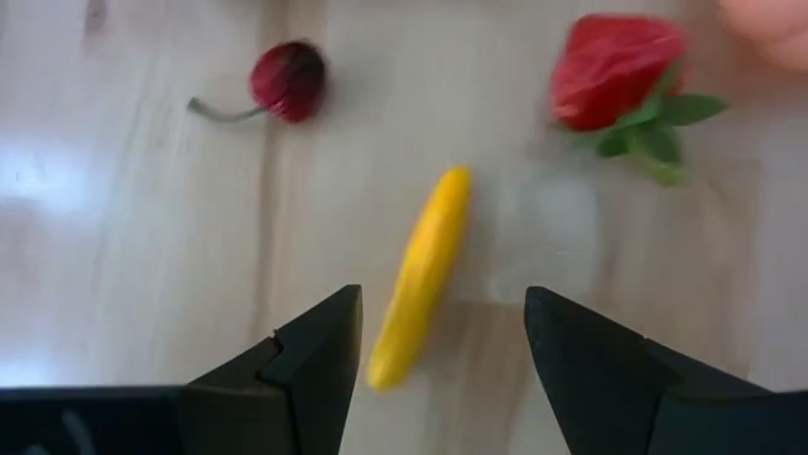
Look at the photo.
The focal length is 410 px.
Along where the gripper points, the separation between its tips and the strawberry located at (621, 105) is 0.7 centimetres.
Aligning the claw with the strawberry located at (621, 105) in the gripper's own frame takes 4.2 centimetres to the right and 5.0 centimetres up.
